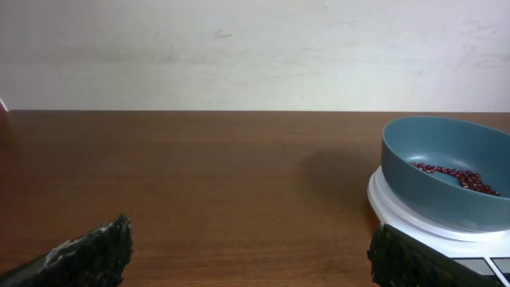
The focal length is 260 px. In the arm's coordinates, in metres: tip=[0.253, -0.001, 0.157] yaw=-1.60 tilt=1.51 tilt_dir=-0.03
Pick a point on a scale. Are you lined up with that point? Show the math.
Scale: pixel (479, 249)
Spot straight below the gripper: below the picture
Gap right in the picture ≈ 0.233 m
Gap up in the picture ≈ 0.110 m
Picture right, in the arm's axes = (cos(yaw), sin(yaw)) = (cos(-1.60), sin(-1.60)) = (-0.029, -1.000)
Picture up, in the arm's axes = (-sin(yaw), cos(yaw)) = (1.000, -0.029)
Move = gap right × picture right + gap up × picture up = 0.233 × (-0.029, -1.000) + 0.110 × (1.000, -0.029) = (0.103, -0.236) m
Target = tip + move = (0.253, -0.001) + (0.103, -0.236) = (0.356, -0.237) m
Distance to move = √(0.103² + (-0.236)²) = 0.257 m
Lined up (within 0.02 m)? 0.257 ≥ 0.02, so no
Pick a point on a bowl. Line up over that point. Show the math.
Bowl: pixel (436, 140)
Spot straight below the gripper: below the picture
Gap right in the picture ≈ 0.255 m
Gap up in the picture ≈ 0.250 m
Picture right, in the arm's axes = (cos(yaw), sin(yaw)) = (cos(-1.60), sin(-1.60)) = (-0.029, -1.000)
Picture up, in the arm's axes = (-sin(yaw), cos(yaw)) = (1.000, -0.029)
Move = gap right × picture right + gap up × picture up = 0.255 × (-0.029, -1.000) + 0.250 × (1.000, -0.029) = (0.243, -0.262) m
Target = tip + move = (0.253, -0.001) + (0.243, -0.262) = (0.496, -0.263) m
Distance to move = √(0.243² + (-0.262)²) = 0.357 m
Lined up before the move (within 0.02 m)? 0.357 ≥ 0.02, so no
